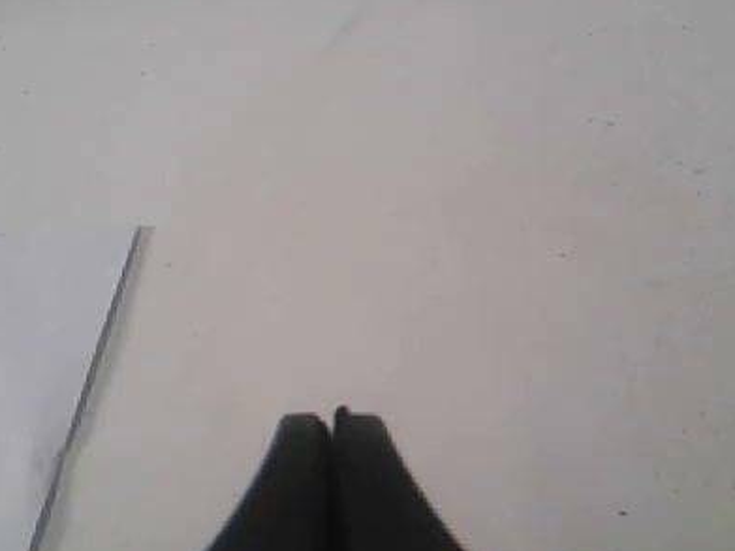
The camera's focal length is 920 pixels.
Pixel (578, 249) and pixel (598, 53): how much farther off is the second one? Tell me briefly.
Measured from the camera, pixel (598, 53) sits behind pixel (578, 249) by 7.9 cm.
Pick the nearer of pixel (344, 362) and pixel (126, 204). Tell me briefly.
Depth-wise, of pixel (344, 362) and pixel (126, 204), the nearer is pixel (344, 362).
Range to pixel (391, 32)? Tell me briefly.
Pixel (391, 32) sits 42.7 cm from the camera.
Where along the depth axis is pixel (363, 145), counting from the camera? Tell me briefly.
Pixel (363, 145) lies at roughly 37.1 cm from the camera.
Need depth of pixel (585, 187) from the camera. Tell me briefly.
The camera sees pixel (585, 187) at a depth of 34.0 cm.
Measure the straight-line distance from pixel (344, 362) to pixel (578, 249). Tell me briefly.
The Euclidean distance from pixel (344, 362) to pixel (578, 249) measures 9.0 cm.
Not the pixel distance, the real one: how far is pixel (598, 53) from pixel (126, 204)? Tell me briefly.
The distance of pixel (598, 53) from pixel (126, 204) is about 20.8 cm.
